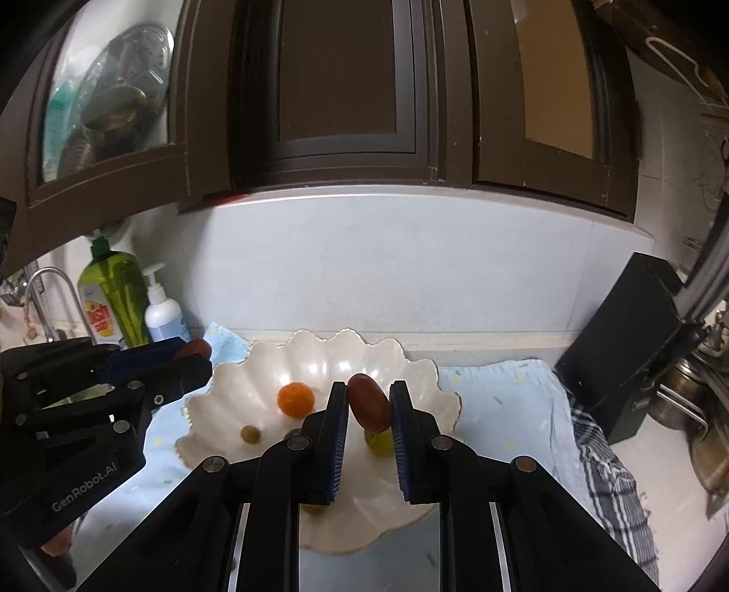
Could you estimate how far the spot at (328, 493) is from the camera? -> Around 0.065m.
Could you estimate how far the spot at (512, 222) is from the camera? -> Around 0.305m.
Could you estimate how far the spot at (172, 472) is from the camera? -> Around 0.223m.
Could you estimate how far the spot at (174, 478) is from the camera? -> Around 0.218m.
